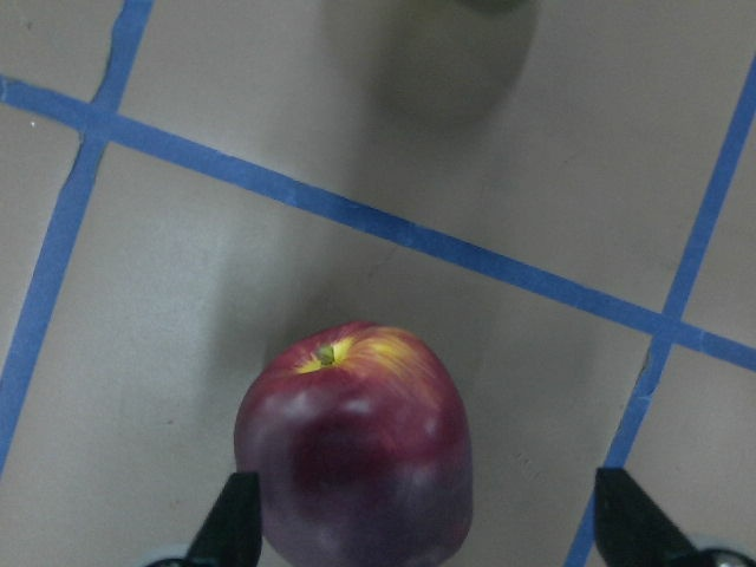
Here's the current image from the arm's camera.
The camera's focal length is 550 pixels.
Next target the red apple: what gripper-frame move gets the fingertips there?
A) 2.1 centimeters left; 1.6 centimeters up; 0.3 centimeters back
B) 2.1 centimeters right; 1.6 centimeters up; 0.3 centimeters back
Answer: A
